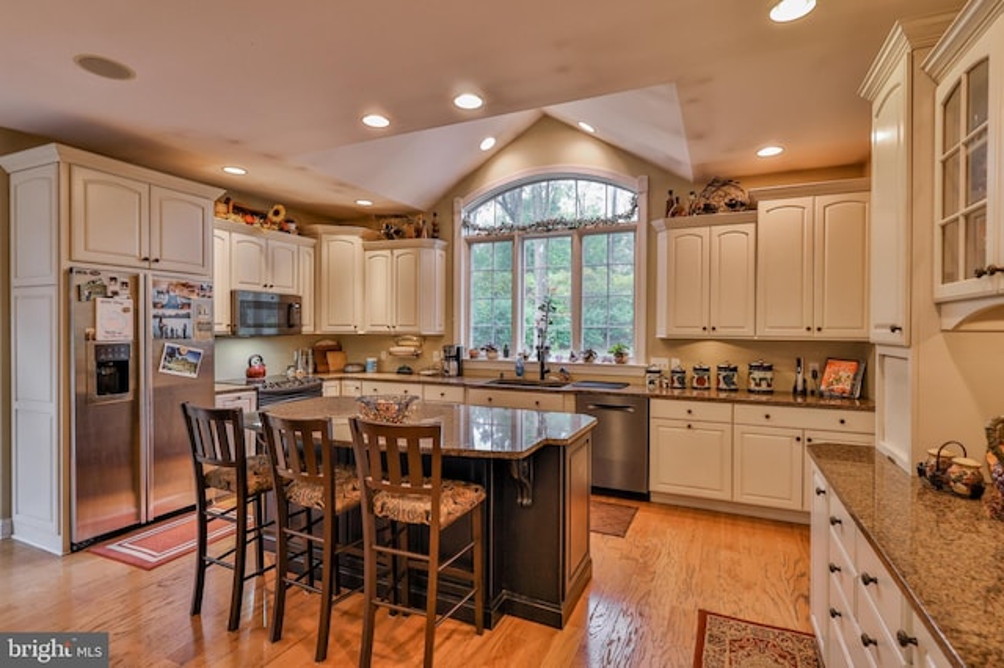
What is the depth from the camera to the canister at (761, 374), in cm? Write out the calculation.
Opposite edges: (760, 360), (760, 393)
Physical size parallel to the image plane ~ 26.4 cm
Size in the image = 393 - 360 = 33 px
Focal length ~ 500 px
Distance = focal length * physical size / size in the image = 500 * 26.4 / 33 = 400.0 cm
